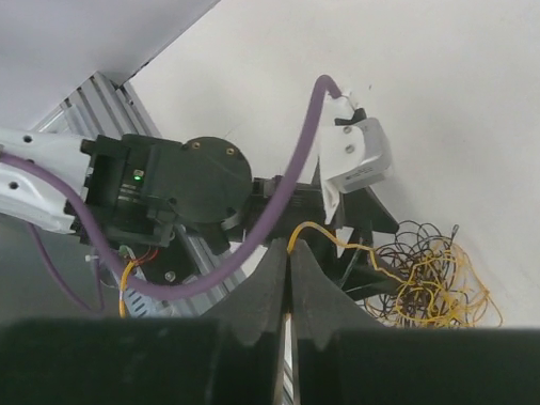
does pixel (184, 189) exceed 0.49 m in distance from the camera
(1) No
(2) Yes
1
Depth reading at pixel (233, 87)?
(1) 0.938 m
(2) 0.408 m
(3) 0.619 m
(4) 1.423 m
3
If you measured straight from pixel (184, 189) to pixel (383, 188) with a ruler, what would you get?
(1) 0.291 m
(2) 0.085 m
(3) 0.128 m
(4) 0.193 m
1
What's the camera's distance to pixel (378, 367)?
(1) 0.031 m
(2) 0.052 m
1
